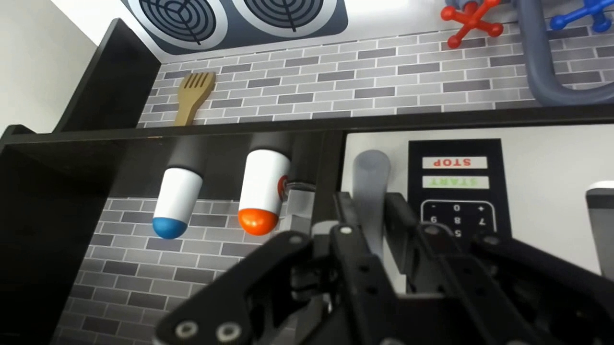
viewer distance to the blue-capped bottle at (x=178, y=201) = 0.295 metres
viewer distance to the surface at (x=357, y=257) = 0.104 metres
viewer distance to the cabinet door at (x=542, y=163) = 0.178 metres
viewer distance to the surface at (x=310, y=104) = 0.390 metres
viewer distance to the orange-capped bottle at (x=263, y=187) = 0.241 metres
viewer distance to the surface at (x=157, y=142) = 0.269 metres
